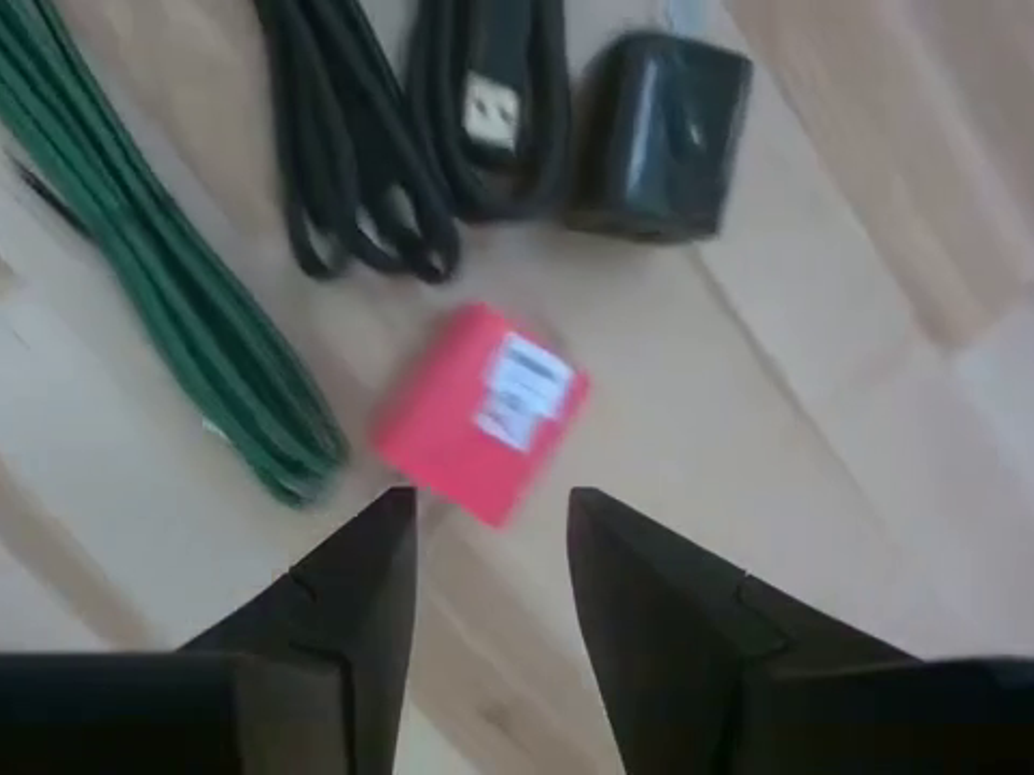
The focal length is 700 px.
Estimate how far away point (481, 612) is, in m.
0.183
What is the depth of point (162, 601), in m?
0.167
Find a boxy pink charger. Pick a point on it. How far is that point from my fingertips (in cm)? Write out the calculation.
Where the fingertips would meet: at (499, 510), depth ≈ 10.9 cm
Boxy pink charger: at (481, 410), depth ≈ 14.1 cm
Ahead = object depth − fingertip depth = 14.1 − 10.9 = 3.2 cm
Right of the fingertips ≈ -0.1 cm
Down from the fingertips ≈ -1.5 cm
Total distance = √(ahead² + right² + down²) = √(3.2² + (-0.1)² + (-1.5)²) = 3.5 cm
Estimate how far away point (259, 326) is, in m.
0.156
